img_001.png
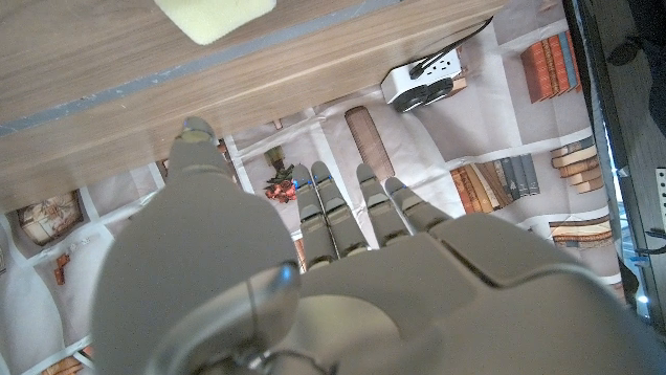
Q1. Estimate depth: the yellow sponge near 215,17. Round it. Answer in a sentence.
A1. That's 16 centimetres.

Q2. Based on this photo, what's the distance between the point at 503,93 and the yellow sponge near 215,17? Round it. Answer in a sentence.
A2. My estimate is 56 centimetres.

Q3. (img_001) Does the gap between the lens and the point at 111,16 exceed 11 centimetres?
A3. yes

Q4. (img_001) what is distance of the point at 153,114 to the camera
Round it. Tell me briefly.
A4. About 31 centimetres from the camera.

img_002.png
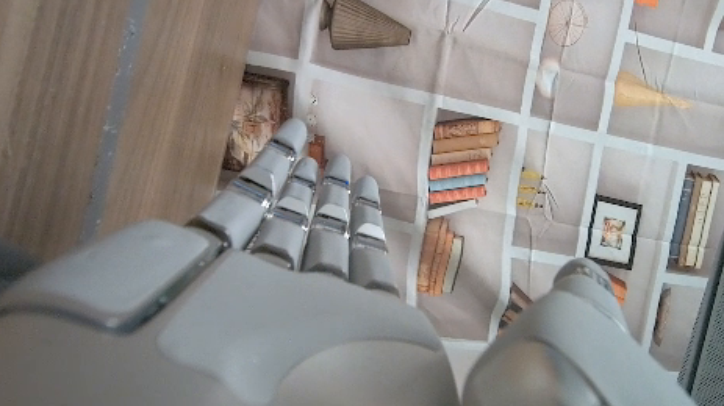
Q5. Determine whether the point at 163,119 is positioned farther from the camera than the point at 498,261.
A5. no

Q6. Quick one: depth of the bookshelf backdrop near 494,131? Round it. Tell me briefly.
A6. Depth: 54 centimetres.

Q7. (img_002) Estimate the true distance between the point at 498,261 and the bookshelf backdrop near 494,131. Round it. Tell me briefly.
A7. About 19 centimetres apart.

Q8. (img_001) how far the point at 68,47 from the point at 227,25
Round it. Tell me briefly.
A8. Roughly 12 centimetres in a straight line.

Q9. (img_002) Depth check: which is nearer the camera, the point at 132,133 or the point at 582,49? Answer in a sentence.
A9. That would be the point at 132,133.

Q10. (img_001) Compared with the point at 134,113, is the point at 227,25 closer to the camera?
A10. yes

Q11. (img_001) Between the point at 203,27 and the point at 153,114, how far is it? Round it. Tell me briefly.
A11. Around 20 centimetres, point to point.

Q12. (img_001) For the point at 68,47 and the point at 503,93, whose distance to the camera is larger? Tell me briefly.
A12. The point at 503,93, I'd say.

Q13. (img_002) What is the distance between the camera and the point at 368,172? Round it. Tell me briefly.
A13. 52 centimetres.

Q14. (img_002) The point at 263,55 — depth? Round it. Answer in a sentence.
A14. It's about 49 centimetres away.

